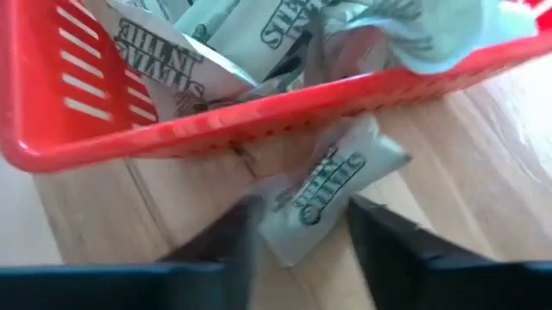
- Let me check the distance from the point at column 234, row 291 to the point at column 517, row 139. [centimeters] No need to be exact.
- 11 cm or so.
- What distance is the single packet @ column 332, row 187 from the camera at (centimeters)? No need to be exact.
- Depth: 9 cm.
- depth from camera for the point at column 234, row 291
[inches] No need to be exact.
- About 3 in.
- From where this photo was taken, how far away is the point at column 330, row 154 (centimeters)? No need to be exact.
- Looks like 9 cm.
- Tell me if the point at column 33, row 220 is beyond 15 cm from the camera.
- no
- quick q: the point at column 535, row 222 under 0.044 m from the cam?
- no
